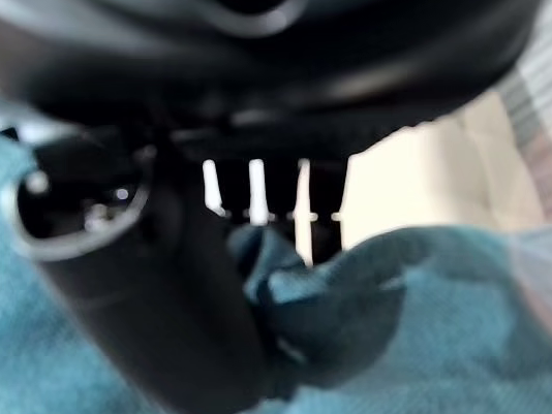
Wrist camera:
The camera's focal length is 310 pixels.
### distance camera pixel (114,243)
About 6.6 cm.

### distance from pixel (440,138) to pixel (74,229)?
roughly 62.2 cm

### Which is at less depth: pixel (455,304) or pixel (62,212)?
That would be pixel (62,212).

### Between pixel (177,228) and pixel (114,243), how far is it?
roughly 1.4 cm

